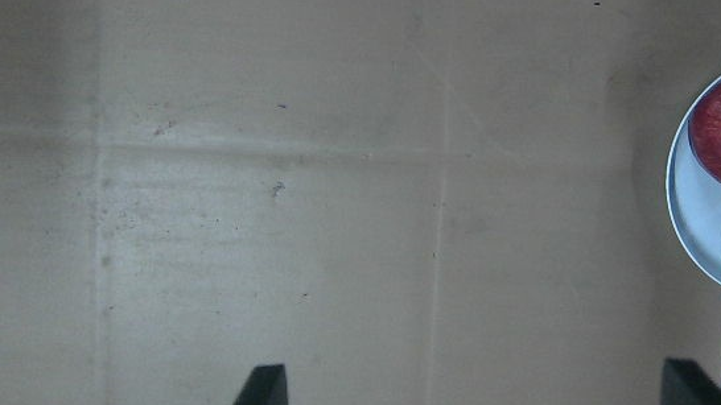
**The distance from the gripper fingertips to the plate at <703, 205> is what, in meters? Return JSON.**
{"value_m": 0.354}

